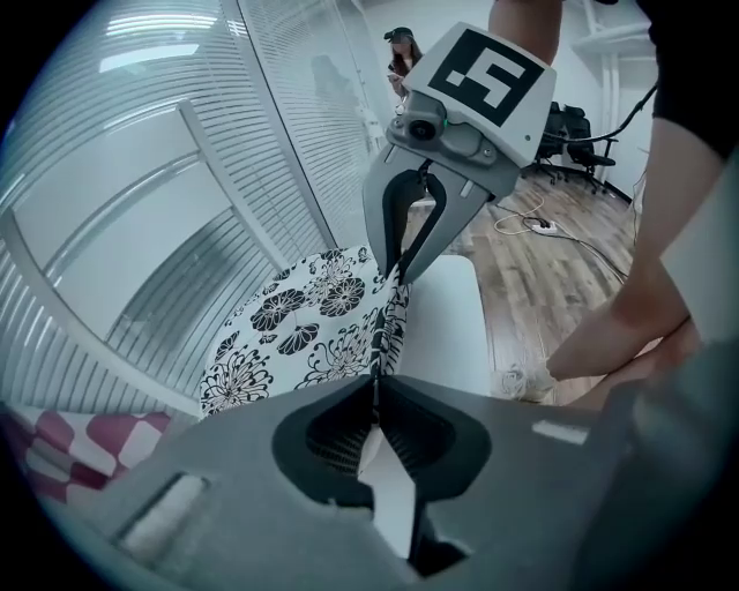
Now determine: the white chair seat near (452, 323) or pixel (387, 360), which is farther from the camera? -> The white chair seat near (452, 323).
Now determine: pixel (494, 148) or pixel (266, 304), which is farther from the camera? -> Pixel (266, 304).
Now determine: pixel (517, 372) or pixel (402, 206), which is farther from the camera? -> Pixel (517, 372).
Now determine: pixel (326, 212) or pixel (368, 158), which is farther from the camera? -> Pixel (368, 158).
